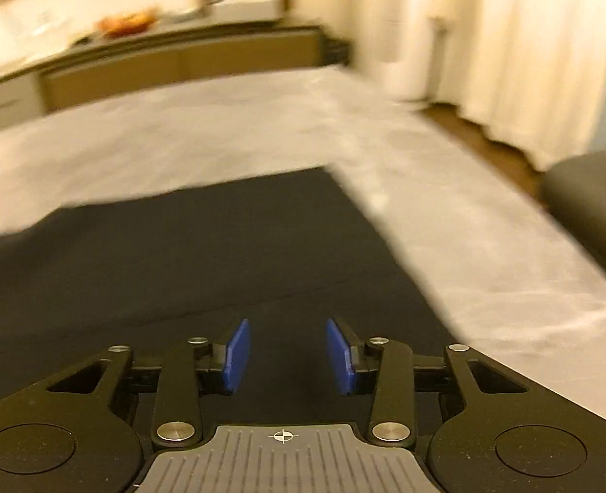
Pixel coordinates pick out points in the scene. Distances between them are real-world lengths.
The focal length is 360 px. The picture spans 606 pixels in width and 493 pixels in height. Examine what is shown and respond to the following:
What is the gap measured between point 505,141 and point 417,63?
0.521m

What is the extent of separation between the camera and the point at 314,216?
268 millimetres

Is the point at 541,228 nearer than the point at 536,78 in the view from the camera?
Yes

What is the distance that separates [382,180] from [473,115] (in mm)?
1483

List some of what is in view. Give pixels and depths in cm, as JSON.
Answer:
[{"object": "black garment", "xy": [133, 277], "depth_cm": 21.5}, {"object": "pale grey marbled tabletop", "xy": [500, 248], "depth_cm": 25.4}]

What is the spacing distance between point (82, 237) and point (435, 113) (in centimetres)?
170.1

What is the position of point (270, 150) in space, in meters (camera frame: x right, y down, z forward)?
(-0.031, -0.092, 0.340)

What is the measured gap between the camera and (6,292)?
195 millimetres

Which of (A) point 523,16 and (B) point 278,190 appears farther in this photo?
(A) point 523,16

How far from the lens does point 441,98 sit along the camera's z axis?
1611mm

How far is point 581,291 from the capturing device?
0.218m

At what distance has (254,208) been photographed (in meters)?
0.273

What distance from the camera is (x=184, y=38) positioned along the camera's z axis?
118.1 centimetres

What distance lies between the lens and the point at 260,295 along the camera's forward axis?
0.208 meters

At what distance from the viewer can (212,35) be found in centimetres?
120.7

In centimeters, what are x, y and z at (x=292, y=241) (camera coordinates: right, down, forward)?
(-0.7, -0.3, 24.6)

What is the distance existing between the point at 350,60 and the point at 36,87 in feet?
4.715

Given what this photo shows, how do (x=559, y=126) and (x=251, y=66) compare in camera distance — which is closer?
(x=559, y=126)
